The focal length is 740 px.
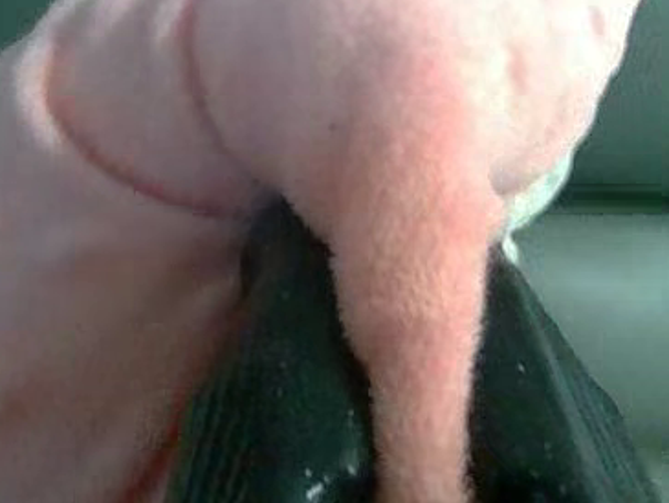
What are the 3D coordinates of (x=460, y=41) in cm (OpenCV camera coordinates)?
(1.2, -2.0, 6.9)

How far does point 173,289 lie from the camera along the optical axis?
9.3 cm

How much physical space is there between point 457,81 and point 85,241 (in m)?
0.053

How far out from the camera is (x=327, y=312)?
0.064 metres

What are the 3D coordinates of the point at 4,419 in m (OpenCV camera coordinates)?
(-0.038, 0.019, 0.086)

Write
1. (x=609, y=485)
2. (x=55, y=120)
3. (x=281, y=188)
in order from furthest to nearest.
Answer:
1. (x=55, y=120)
2. (x=281, y=188)
3. (x=609, y=485)

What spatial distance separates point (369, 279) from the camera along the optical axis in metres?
0.062

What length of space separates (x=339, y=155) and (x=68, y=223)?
4.5 cm

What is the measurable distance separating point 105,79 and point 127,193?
0.017 meters

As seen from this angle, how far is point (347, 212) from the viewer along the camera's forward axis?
6.5 cm

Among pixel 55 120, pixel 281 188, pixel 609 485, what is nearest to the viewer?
pixel 609 485

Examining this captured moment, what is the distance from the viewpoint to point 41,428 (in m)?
0.087

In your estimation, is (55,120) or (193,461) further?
(55,120)

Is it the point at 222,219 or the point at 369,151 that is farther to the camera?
the point at 222,219

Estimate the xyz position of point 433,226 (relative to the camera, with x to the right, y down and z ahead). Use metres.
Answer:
(0.008, -0.002, 0.062)

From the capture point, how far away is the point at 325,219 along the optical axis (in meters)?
0.068

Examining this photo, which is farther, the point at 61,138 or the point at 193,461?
the point at 61,138

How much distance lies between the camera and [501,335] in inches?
2.50

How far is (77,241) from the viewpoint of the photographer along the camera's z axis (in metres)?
0.094

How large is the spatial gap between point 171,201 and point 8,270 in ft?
0.073

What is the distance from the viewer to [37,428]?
0.087 m
